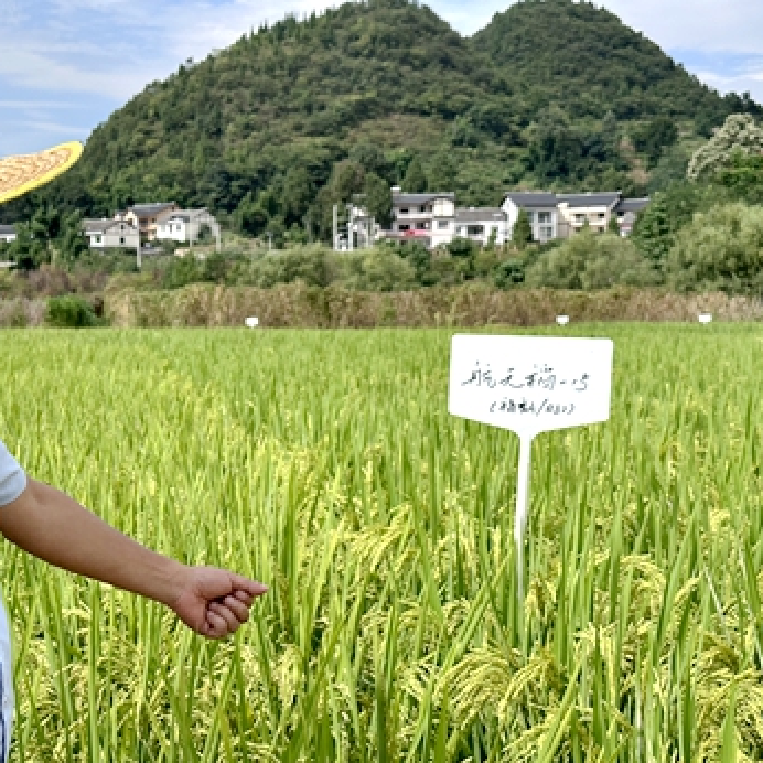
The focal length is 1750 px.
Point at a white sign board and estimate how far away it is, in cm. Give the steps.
Pixel: (530, 393)
Endpoints: (519, 598), (541, 338)
Size in pixels = √((541 − 519)² + (598 − 338)²) = 261 px
Real size ≈ 52.2 cm
Distance = focal length × real size / size in pixels = 1750 × 52.2 / 261 = 350.0 cm
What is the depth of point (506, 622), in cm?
286.9
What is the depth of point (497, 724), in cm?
251.3
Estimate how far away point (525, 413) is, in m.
3.505
